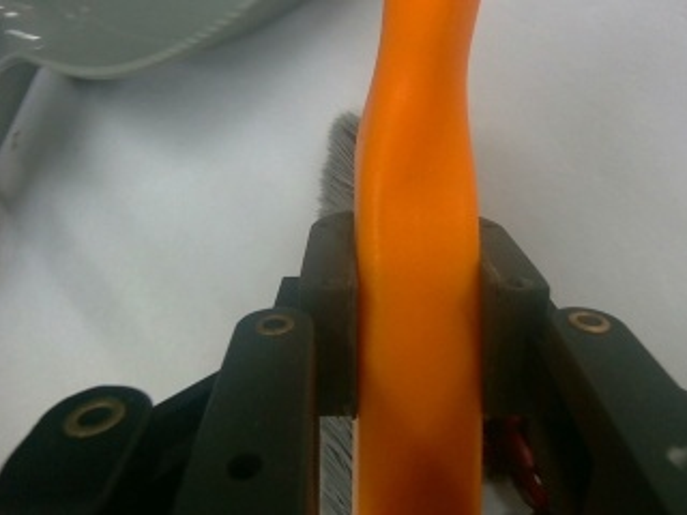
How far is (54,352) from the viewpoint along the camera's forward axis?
0.197 meters

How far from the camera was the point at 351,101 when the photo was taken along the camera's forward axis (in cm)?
14.4

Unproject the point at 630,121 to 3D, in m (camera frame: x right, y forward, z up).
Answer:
(0.072, 0.112, 0.034)

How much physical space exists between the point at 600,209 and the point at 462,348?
2.70 inches

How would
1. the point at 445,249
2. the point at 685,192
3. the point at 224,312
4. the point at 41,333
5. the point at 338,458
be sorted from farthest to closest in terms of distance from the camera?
1. the point at 41,333
2. the point at 224,312
3. the point at 338,458
4. the point at 685,192
5. the point at 445,249

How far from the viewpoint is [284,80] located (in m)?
0.153

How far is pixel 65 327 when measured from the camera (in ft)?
0.637

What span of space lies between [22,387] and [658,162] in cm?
24.6

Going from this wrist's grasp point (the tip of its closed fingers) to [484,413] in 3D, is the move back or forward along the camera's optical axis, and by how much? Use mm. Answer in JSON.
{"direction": "back", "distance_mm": 35}

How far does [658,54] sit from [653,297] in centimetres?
6.0

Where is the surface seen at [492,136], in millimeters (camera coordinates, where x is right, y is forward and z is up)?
(41, 126, 33)

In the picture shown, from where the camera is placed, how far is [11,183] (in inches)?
8.20

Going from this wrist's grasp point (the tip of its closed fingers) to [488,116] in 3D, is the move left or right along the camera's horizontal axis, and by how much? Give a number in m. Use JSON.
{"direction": "right", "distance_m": 0.025}

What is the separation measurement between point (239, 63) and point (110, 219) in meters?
0.079

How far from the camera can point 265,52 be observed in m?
0.156

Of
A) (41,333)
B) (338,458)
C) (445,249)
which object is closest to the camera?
(445,249)

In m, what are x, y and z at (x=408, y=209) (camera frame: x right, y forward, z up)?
(0.010, 0.068, 0.007)

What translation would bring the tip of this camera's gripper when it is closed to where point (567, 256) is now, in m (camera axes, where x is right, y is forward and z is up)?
(0.043, 0.007, 0.007)

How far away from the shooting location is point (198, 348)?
0.167 metres

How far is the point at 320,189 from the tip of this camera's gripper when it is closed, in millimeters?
50

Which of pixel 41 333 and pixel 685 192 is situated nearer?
pixel 685 192

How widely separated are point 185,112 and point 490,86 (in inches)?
4.18

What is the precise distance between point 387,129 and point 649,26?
0.299 feet

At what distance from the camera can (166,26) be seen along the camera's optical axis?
145mm

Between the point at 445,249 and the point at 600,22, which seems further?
the point at 600,22

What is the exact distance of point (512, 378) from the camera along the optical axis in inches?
2.92

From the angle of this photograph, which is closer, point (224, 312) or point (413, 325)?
point (413, 325)
